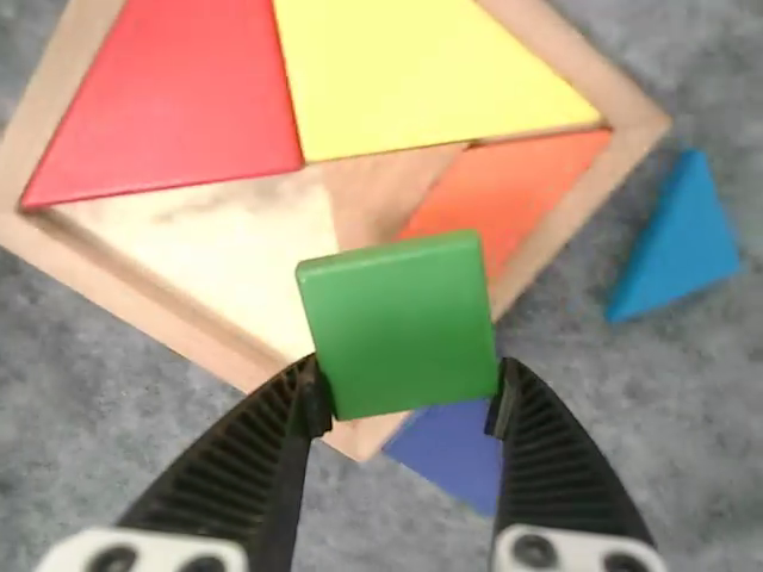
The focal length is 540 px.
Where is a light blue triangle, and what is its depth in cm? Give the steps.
Position in the image: (680, 238)
Opposite edges: (643, 231), (732, 273)
Apparent size = √((732 - 643)² + (273 - 231)²) = 98 px
True size ≈ 2.4 cm
Depth = focal length · true size / apparent size = 540 · 2.4 / 98 = 13.2 cm
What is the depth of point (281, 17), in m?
0.117
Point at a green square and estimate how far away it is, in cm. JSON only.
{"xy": [396, 319], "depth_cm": 11.3}
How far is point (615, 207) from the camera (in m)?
0.142
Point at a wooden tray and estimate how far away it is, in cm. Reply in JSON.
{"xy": [643, 123], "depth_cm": 12.6}
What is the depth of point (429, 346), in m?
0.115
